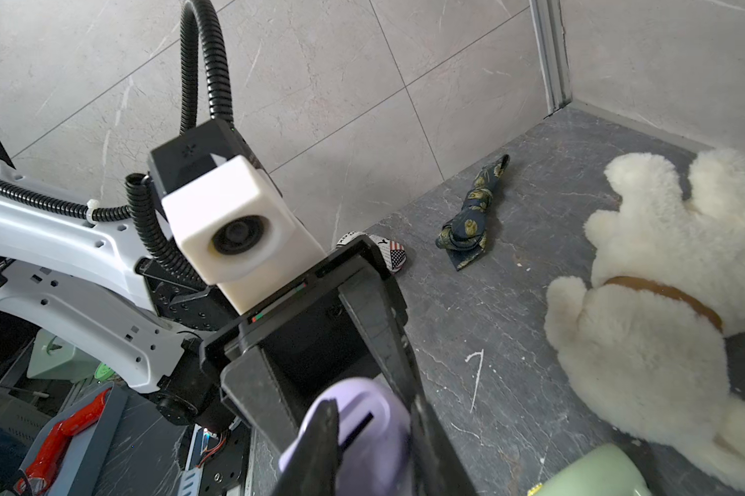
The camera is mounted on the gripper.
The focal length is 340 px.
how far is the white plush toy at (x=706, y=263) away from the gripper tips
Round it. 31 centimetres
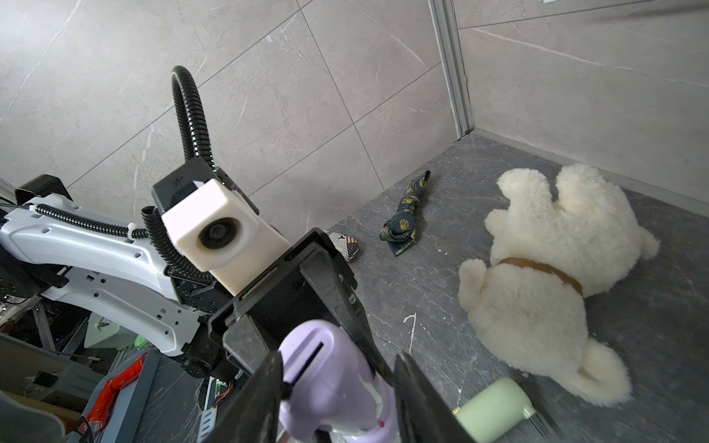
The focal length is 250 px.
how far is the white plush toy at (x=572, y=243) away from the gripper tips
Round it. 32 centimetres
